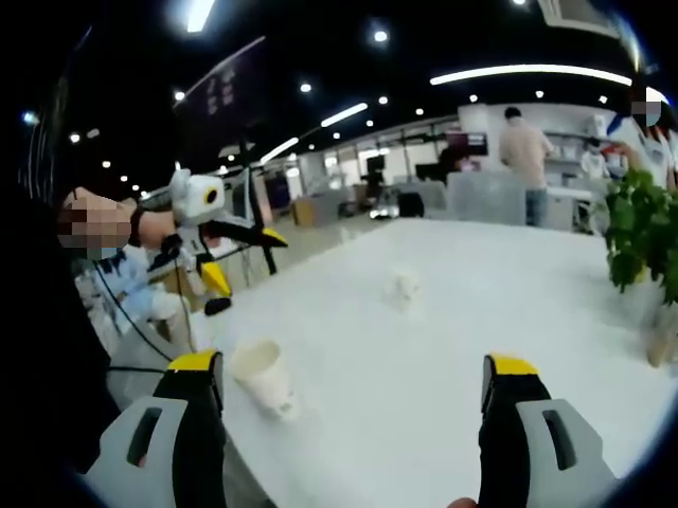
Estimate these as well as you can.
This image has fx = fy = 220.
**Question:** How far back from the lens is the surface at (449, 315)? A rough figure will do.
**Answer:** 41 cm

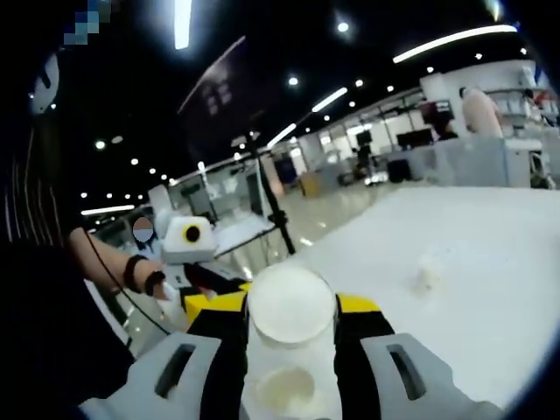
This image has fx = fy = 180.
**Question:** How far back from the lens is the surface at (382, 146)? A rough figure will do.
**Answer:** 445 cm

